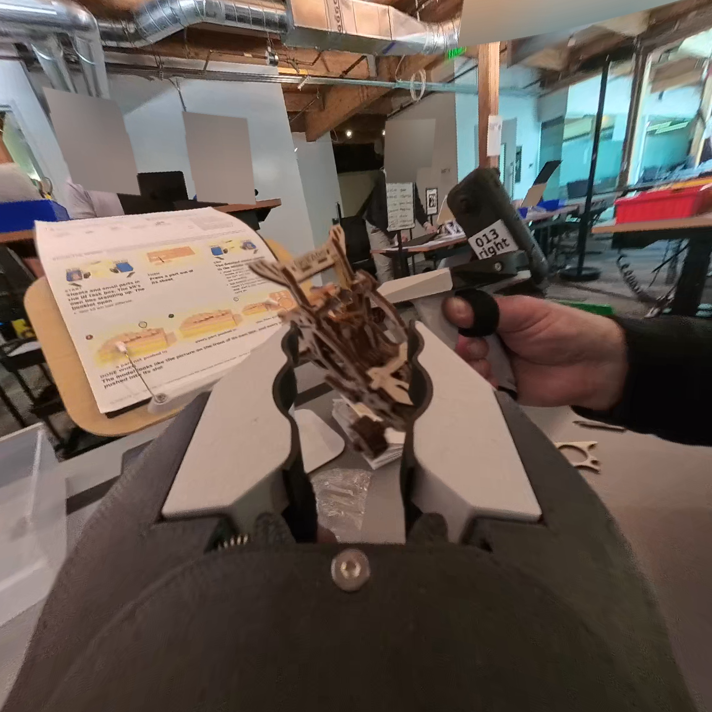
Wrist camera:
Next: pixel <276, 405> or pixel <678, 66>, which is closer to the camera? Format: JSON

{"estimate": "pixel <276, 405>"}

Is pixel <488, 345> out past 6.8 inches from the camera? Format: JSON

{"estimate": true}

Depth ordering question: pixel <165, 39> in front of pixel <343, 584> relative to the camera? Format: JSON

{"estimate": false}

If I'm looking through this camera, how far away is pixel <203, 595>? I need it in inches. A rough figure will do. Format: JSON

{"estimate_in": 2}

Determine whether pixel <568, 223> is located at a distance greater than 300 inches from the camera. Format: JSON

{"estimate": false}

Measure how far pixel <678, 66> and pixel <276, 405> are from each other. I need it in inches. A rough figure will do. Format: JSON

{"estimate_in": 312}

